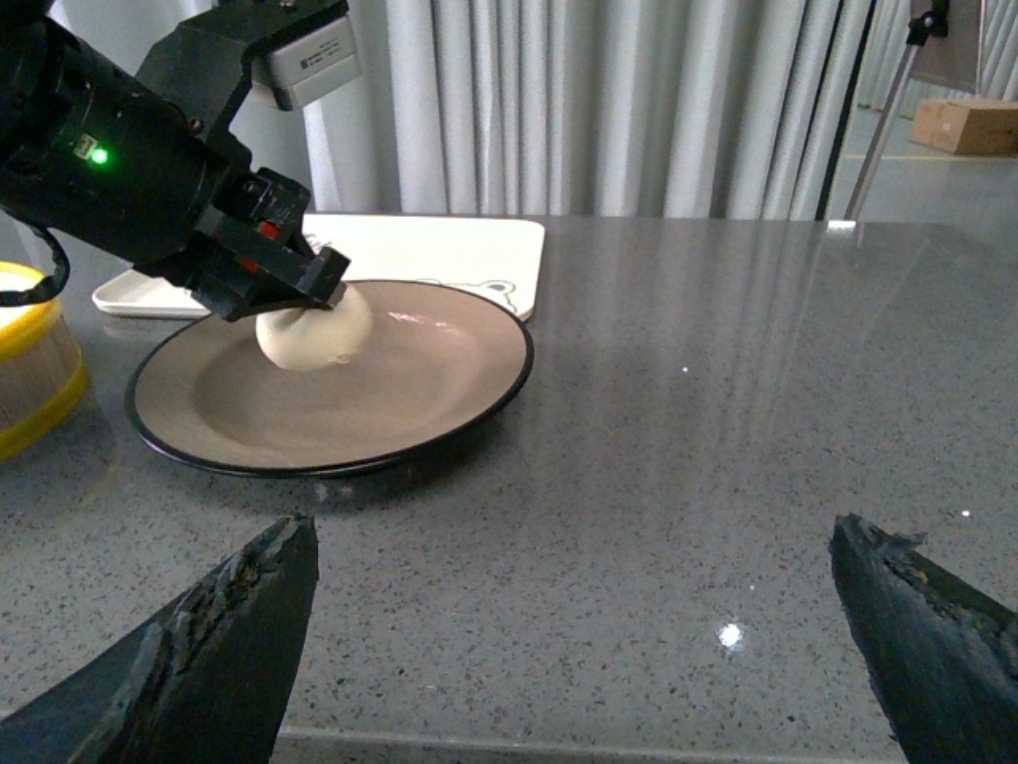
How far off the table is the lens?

21.9 cm.

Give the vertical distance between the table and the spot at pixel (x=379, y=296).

4.5 cm.

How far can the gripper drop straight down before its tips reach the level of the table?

14.8 cm.

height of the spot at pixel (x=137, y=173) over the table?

17.1 cm.

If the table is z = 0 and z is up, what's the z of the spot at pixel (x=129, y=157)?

17.7 cm.

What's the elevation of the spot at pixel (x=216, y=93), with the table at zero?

19.4 cm.

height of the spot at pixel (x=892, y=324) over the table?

0.0 cm.

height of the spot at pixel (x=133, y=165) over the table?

17.4 cm.

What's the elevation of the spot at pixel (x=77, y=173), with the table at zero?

17.4 cm.

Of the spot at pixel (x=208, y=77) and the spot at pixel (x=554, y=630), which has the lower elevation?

The spot at pixel (x=554, y=630).

